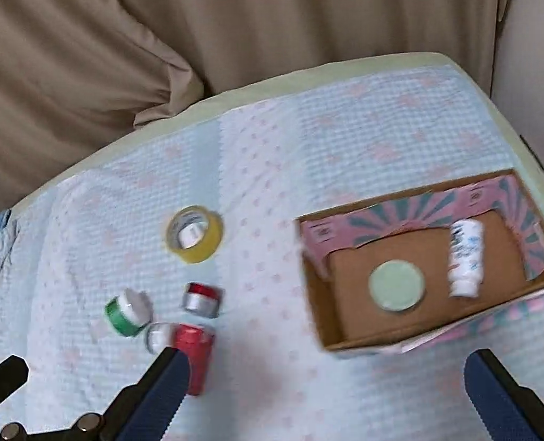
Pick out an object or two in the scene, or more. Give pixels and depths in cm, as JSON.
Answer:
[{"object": "white bottle", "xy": [466, 257], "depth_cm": 36.3}, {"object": "pale green lidded jar", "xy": [397, 285], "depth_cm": 37.6}]

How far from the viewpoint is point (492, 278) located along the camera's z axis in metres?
0.37

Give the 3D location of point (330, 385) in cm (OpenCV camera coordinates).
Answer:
(7.2, 21.3, 37.8)

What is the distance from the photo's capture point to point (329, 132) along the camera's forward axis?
1.976 ft

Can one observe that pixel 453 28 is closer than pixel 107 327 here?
No

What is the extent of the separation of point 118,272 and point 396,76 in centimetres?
71.6

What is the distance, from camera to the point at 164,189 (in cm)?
67.1

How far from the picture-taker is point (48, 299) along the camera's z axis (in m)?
0.63

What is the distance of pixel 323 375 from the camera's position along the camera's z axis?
388 mm

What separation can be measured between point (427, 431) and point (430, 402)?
39 millimetres

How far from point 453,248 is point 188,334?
0.39m

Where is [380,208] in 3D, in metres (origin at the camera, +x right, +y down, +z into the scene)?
(0.136, -0.017, 0.394)

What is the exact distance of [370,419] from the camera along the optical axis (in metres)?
0.34

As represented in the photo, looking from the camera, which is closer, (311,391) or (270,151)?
(311,391)

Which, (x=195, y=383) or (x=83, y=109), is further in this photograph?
(x=83, y=109)

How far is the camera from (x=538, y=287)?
263 millimetres

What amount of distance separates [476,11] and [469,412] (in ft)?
2.92

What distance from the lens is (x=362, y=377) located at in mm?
368
